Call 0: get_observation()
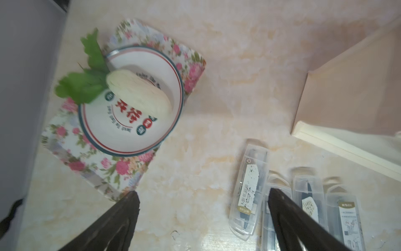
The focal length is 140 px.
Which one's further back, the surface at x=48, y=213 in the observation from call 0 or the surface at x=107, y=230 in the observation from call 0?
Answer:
the surface at x=48, y=213 in the observation from call 0
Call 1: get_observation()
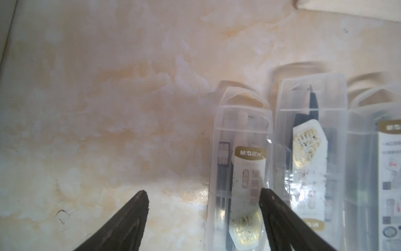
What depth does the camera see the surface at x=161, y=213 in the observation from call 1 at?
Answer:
126mm
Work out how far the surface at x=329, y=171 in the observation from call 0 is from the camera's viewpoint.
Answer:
240mm
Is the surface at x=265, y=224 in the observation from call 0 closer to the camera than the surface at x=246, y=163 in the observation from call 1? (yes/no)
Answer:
no
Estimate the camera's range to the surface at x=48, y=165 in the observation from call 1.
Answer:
132mm
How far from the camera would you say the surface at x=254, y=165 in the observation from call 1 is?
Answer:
99mm
